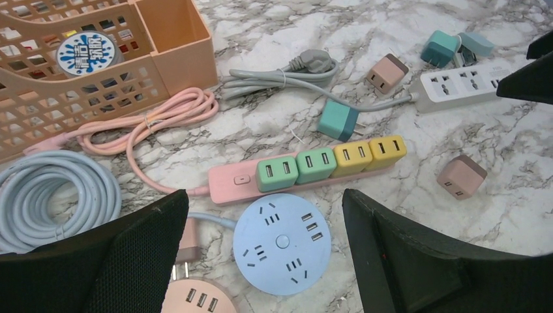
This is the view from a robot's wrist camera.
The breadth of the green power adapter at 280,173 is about 4.2 centimeters.
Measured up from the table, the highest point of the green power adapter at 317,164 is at 7.4 centimeters.
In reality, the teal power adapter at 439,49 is 4.5 centimeters wide.
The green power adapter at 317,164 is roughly 4.1 centimeters across.
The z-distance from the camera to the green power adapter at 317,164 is 29.3 centimeters.
